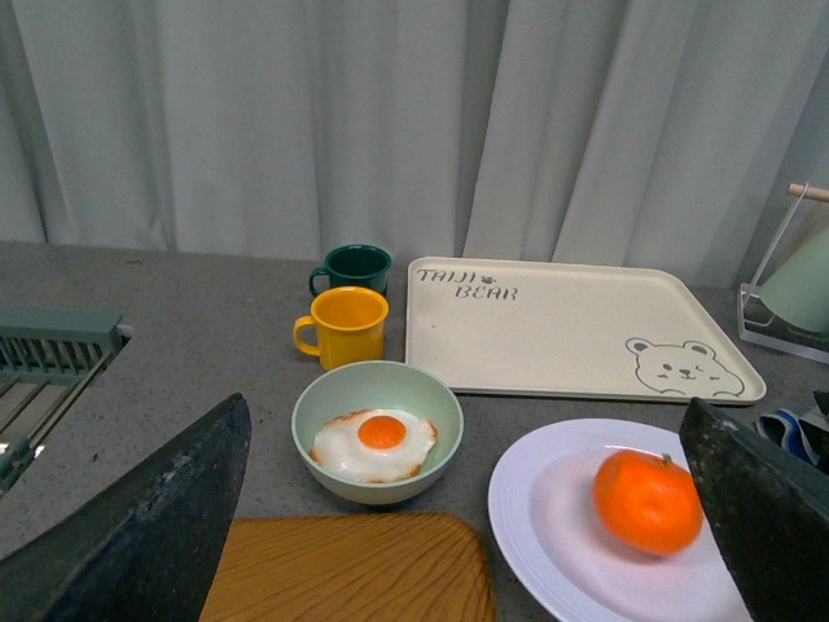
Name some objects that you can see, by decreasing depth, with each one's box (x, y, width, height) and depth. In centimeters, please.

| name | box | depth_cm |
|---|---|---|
| dark green mug | [308, 245, 83, 52] | 62.0 |
| cream bear tray | [405, 257, 361, 147] | 61.7 |
| green dish rack | [0, 306, 124, 190] | 60.2 |
| yellow mug | [293, 286, 96, 85] | 54.4 |
| light green bowl | [291, 360, 173, 145] | 46.5 |
| fried egg | [310, 409, 127, 74] | 42.1 |
| white plate | [488, 419, 263, 203] | 37.4 |
| orange persimmon | [592, 450, 111, 106] | 34.8 |
| wooden cutting board | [201, 513, 295, 109] | 34.7 |

